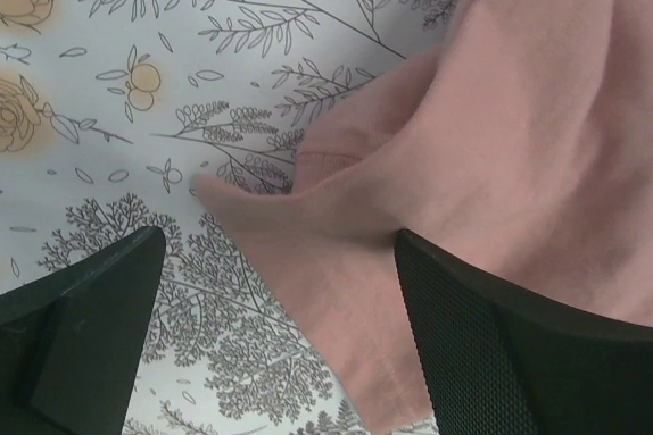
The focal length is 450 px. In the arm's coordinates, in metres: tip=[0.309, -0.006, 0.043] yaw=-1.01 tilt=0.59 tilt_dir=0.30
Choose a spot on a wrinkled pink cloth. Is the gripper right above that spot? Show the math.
Wrinkled pink cloth: at (502, 145)
Going straight down, the gripper lands at: (269, 221)
Error right in the picture ≈ 0.075 m
Error up in the picture ≈ 0.031 m
Picture right, in the arm's axes = (cos(yaw), sin(yaw)) = (cos(-1.01), sin(-1.01)) = (0.532, -0.847)
Picture up, in the arm's axes = (-sin(yaw), cos(yaw)) = (0.847, 0.532)
Move = error right * picture right + error up * picture up = 0.075 * (0.532, -0.847) + 0.031 * (0.847, 0.532) = (0.066, -0.047) m
Goal = tip + move = (0.309, -0.006) + (0.066, -0.047) = (0.375, -0.053) m
Length of the move = sqrt(0.066^2 + (-0.047)^2) = 0.081 m
Lined up (within 0.02 m)? 0.081 >= 0.02, so no
